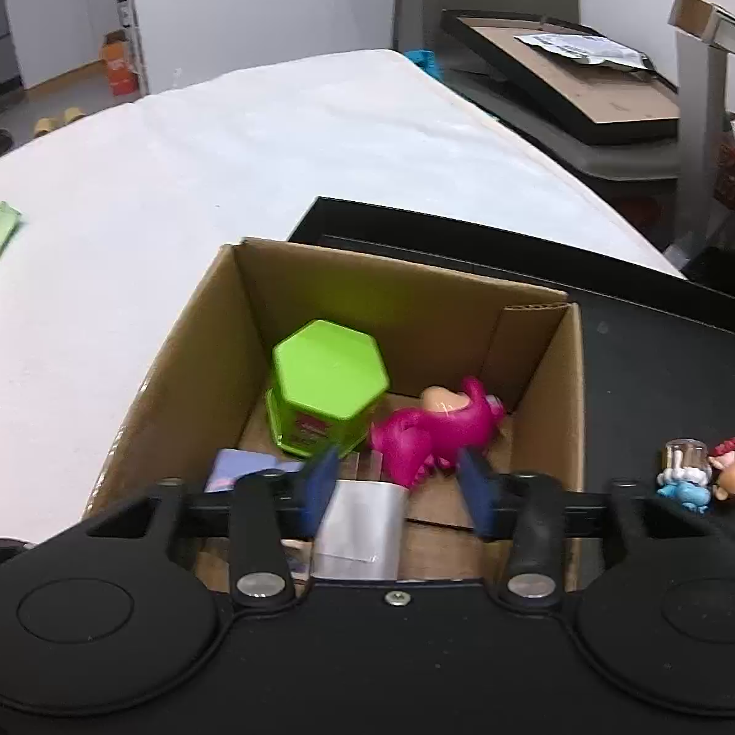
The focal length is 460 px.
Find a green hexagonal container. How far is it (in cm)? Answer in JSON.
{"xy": [331, 378], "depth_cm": 18.4}
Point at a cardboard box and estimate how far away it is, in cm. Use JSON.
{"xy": [440, 326], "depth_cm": 19.3}
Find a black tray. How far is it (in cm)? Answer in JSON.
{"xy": [677, 356], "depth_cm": 27.4}
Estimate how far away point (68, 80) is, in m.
1.666
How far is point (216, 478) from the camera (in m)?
0.167
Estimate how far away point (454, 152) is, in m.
0.413
